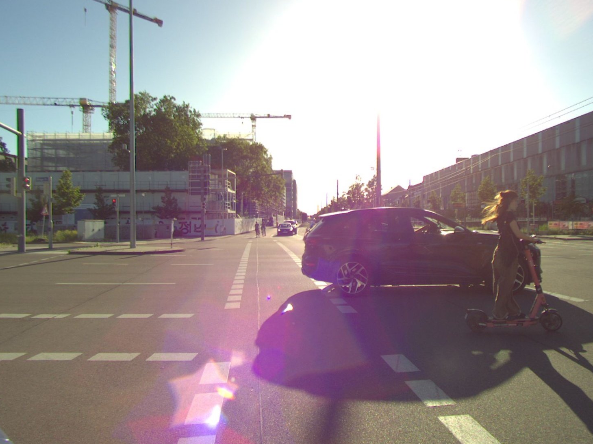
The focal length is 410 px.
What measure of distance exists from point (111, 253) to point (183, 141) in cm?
4966

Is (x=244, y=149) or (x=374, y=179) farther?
(x=244, y=149)

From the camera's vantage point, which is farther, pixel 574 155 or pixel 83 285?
pixel 574 155

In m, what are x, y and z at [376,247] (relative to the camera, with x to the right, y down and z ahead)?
(1.48, 0.45, 7.49)

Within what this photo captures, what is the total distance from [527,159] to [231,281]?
8201 cm

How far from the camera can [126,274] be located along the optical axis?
37.3ft

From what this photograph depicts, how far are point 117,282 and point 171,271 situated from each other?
1952 millimetres

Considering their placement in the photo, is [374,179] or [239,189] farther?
[239,189]

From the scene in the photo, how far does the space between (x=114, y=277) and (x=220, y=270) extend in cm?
284

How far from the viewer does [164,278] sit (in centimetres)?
1048

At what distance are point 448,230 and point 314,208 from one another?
2.73 metres

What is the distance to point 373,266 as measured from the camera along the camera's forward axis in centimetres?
744

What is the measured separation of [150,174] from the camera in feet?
184

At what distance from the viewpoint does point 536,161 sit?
73149 mm

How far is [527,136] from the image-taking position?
7636 cm

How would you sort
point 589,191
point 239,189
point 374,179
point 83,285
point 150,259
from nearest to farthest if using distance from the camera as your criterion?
1. point 83,285
2. point 150,259
3. point 374,179
4. point 589,191
5. point 239,189

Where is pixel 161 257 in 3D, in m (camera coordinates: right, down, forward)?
(-5.18, 1.35, 15.71)

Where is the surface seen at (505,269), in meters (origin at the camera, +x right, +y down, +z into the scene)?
(2.62, 0.57, 5.04)

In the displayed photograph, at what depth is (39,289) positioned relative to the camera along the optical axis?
29.4ft

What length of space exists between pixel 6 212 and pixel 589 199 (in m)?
83.8

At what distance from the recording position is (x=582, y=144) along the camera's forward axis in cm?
6161

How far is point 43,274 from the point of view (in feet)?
37.0

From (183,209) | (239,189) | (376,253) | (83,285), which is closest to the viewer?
(376,253)
